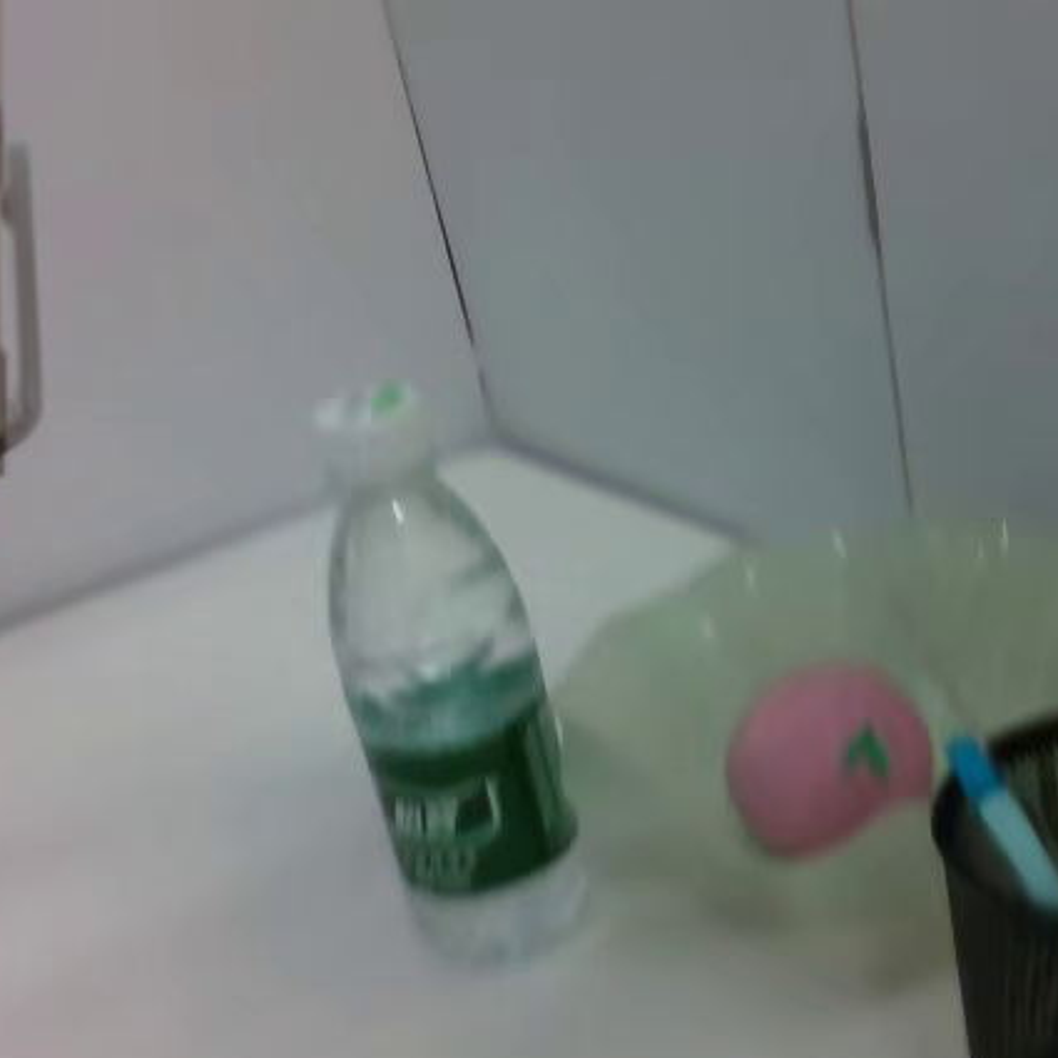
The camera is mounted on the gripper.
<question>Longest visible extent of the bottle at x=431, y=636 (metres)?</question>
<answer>0.184</answer>
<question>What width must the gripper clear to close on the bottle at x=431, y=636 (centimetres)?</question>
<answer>5.8</answer>
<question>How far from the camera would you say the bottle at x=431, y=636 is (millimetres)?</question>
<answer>436</answer>
